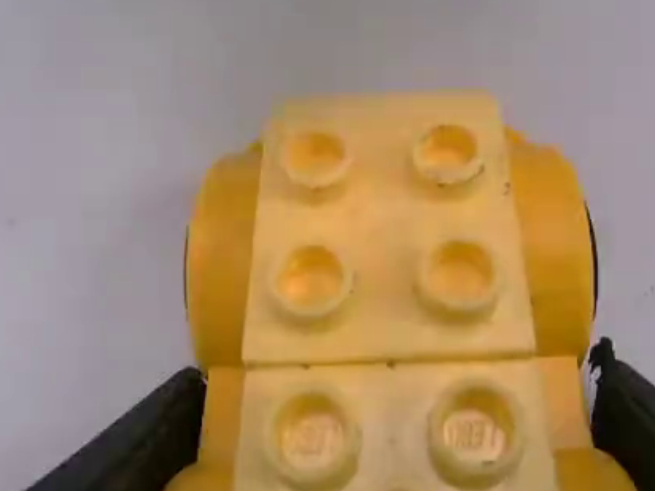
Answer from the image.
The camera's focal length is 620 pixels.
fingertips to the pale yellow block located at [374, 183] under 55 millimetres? yes
